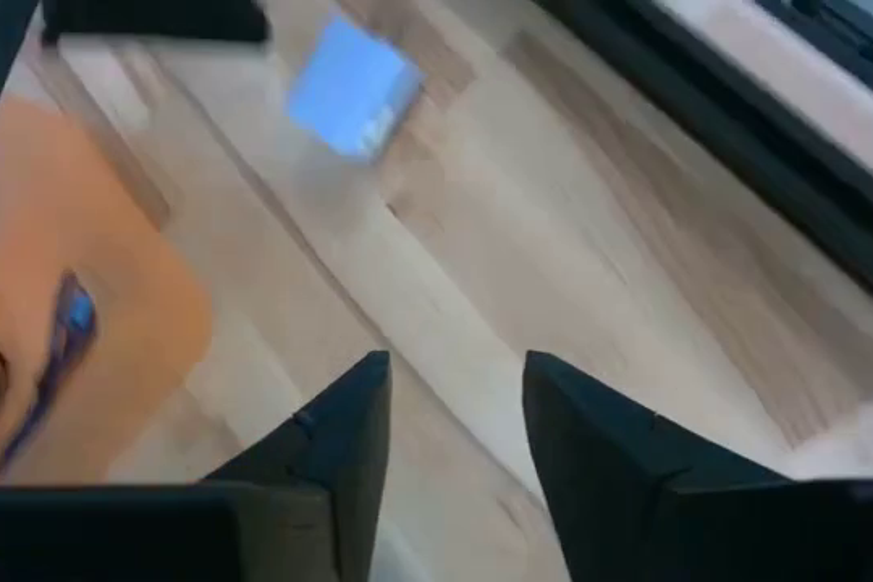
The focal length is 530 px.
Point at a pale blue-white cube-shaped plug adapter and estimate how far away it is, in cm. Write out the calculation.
Pixel: (359, 81)
Opposite edges: (323, 140), (383, 40)
Span in pixels = sqrt((383 - 323)^2 + (140 - 40)^2) = 117 px
True span: about 4.5 cm
Distance from the camera = focal length * true span / span in pixels = 530 * 4.5 / 117 = 20.4 cm
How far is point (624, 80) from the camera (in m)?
0.190
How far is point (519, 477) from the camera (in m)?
0.204
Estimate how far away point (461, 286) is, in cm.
21.4
